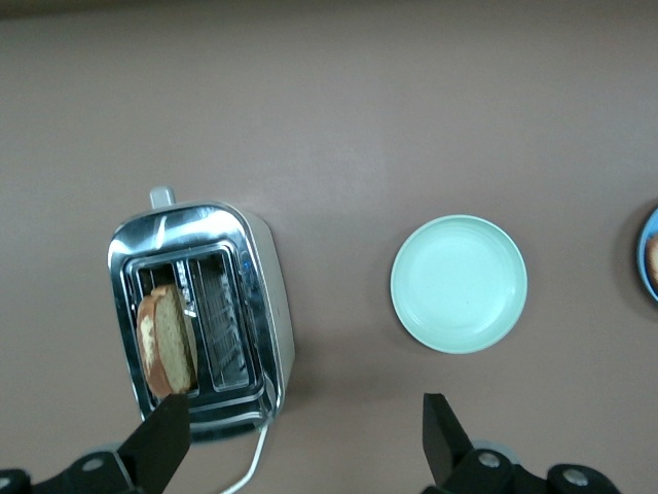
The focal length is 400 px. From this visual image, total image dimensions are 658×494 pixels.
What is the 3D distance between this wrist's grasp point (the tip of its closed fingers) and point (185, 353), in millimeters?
279

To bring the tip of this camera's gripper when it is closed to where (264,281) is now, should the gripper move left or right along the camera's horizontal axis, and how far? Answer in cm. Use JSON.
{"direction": "left", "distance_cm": 6.0}

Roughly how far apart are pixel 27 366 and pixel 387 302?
54.0 centimetres

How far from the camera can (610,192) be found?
59.6 centimetres

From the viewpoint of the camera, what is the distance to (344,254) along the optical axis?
0.589m

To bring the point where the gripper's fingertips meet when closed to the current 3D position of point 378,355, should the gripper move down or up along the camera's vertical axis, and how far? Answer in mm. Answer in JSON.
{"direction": "down", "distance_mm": 93}

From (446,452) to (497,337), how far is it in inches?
20.12

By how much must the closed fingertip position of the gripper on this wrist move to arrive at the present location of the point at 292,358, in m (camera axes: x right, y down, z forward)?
(-0.044, 0.085, 0.385)

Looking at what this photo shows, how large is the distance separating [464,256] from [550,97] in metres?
0.271

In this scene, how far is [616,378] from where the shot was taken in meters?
0.604

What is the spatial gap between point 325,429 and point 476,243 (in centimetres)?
35.7

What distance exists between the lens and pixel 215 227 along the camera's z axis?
1.315 feet

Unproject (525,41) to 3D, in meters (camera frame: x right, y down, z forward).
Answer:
(0.287, -0.311, 0.586)

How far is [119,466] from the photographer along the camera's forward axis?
104 mm

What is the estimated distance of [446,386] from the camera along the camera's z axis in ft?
1.962

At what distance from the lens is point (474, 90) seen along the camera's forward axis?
23.08 inches

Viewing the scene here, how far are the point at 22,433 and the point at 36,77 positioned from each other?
521mm

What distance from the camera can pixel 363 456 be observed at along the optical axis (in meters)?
0.598

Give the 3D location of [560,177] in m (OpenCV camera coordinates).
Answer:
(0.343, -0.111, 0.593)

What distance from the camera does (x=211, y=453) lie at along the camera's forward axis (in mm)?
592

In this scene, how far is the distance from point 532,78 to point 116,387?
0.769 m

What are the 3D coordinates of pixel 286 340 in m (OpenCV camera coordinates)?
(-0.058, 0.111, 0.499)
